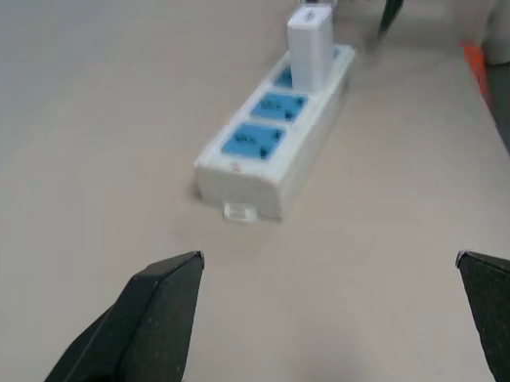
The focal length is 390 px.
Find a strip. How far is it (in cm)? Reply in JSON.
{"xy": [272, 136], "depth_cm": 24.4}
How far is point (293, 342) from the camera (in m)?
0.185
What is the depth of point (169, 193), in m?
0.265
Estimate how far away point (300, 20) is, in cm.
24.9
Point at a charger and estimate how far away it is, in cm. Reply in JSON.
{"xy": [310, 44], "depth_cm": 25.0}
